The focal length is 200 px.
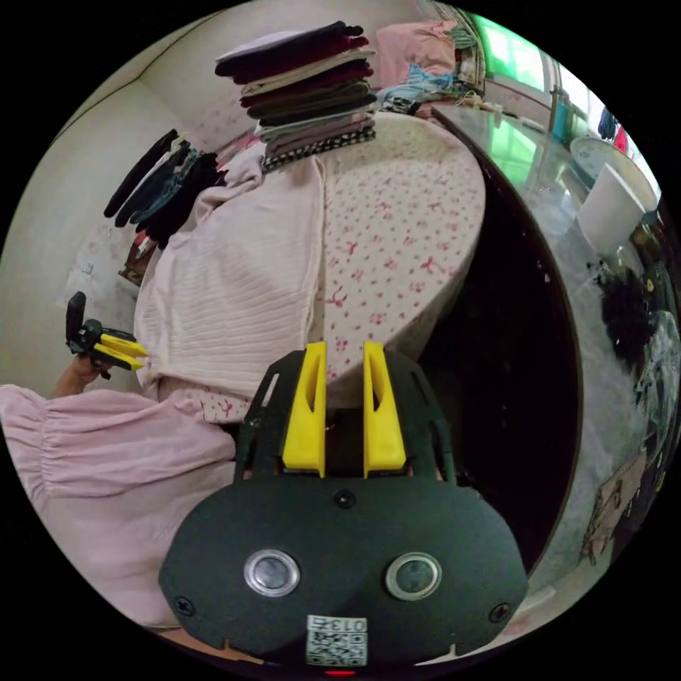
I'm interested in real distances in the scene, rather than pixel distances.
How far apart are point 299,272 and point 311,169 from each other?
14.32 inches

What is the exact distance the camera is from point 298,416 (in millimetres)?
74

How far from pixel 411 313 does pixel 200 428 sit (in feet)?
1.290

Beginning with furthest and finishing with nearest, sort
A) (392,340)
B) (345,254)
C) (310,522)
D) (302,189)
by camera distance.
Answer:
(302,189), (345,254), (392,340), (310,522)

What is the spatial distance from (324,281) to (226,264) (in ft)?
0.812

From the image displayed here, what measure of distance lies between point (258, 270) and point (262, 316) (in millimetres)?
97

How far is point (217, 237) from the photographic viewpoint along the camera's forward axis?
1.384 feet

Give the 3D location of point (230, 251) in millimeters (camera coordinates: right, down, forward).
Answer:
(-249, -212, 379)

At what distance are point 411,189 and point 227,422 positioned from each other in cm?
53.3

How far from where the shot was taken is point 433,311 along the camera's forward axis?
25.6cm

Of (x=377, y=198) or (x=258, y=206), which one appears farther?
(x=258, y=206)

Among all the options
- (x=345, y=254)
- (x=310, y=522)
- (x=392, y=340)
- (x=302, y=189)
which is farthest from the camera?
(x=302, y=189)

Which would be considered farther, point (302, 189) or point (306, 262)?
point (302, 189)

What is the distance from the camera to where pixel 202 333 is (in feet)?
1.114

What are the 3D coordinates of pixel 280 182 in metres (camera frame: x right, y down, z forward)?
(-0.163, -0.441, 0.418)

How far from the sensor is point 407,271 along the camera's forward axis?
0.837ft

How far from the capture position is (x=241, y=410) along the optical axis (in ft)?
0.913

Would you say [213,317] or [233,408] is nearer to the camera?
[233,408]

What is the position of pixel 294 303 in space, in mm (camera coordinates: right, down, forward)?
(-68, -63, 286)

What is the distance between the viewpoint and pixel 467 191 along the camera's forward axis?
0.847ft

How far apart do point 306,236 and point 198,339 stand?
288mm

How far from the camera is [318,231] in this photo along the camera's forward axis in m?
0.309

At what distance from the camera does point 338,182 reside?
35.2 centimetres
